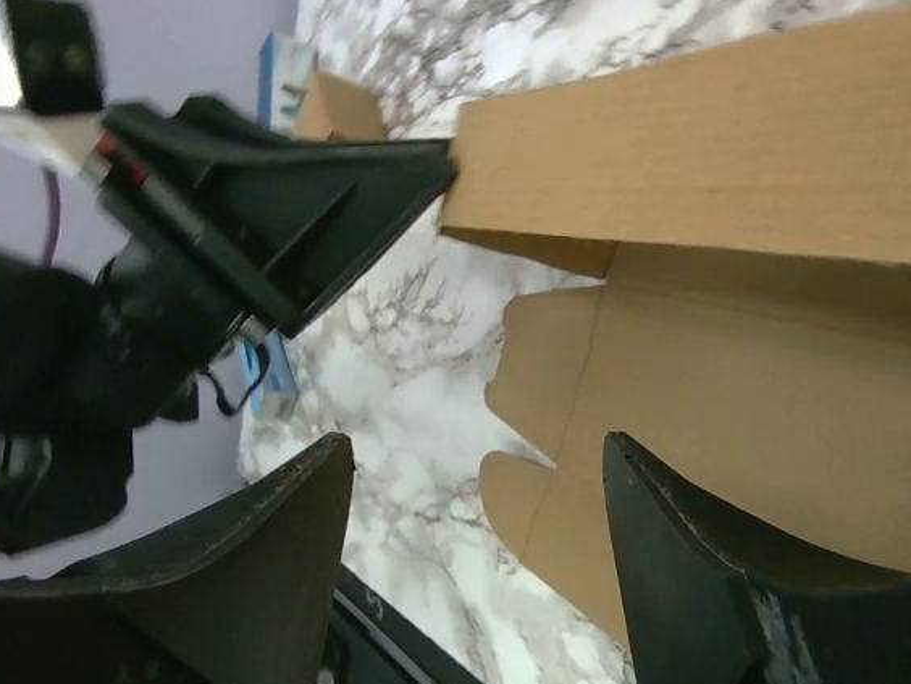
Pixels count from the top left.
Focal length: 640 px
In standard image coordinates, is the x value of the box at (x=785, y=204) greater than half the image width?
yes

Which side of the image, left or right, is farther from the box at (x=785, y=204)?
left

